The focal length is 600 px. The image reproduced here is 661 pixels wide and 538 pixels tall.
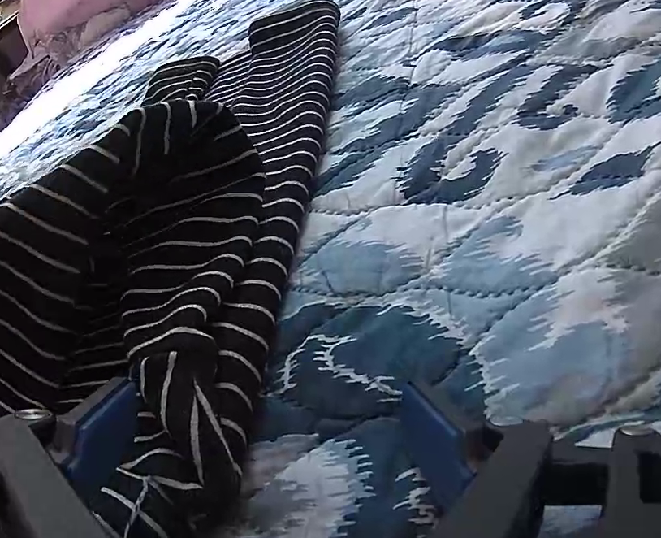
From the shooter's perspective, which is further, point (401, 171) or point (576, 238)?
point (401, 171)

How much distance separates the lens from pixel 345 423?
16.7 centimetres

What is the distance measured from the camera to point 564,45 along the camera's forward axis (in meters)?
0.258

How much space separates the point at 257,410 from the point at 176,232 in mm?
69

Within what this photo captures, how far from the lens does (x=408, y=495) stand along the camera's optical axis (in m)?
0.141

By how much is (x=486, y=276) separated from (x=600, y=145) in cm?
6.9

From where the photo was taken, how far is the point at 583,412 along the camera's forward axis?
0.131 m

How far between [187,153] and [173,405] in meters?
0.098

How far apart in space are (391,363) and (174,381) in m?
0.062

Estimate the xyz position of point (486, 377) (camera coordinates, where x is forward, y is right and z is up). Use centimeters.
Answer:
(15.3, 4.1, -2.8)

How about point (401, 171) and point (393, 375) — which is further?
point (401, 171)

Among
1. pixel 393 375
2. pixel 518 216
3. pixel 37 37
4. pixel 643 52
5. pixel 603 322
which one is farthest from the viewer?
pixel 37 37

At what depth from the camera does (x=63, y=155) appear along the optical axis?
0.586m

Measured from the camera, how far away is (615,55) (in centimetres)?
23.1

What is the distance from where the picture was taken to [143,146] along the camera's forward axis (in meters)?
0.203

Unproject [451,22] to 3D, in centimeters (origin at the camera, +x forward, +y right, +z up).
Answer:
(34.0, 7.5, 14.7)

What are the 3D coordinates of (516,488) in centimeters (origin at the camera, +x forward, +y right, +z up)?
(7.4, 2.5, -2.9)

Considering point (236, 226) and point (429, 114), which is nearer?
point (236, 226)

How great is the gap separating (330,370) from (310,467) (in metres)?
0.033

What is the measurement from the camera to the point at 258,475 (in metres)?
0.167

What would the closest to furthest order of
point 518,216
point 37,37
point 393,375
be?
1. point 393,375
2. point 518,216
3. point 37,37

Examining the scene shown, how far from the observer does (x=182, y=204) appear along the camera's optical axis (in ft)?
0.706
